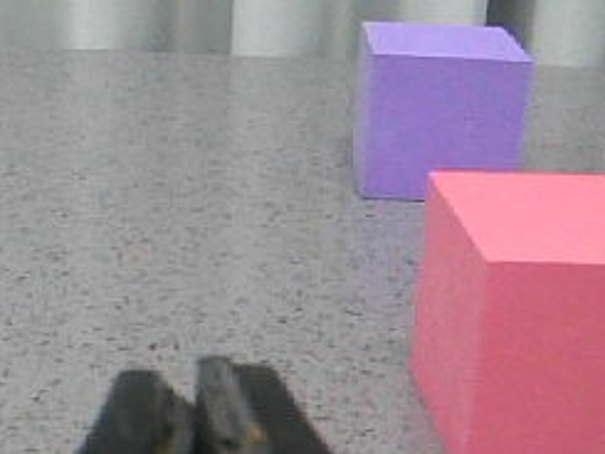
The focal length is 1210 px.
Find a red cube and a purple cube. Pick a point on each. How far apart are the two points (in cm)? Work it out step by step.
Red cube: at (574, 319), depth ≈ 27.5 cm
Purple cube: at (443, 90), depth ≈ 46.3 cm
Gap across the image ≈ 6.6 cm
Depth gap = 46.3 − 27.5 = 18.8 cm
Straight-line distance = √(gap across the image² + depth gap²) = √(6.6² + 18.8²) = 19.9 cm
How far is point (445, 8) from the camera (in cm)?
69.7
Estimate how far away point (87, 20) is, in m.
0.698
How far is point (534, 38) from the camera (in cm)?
71.6
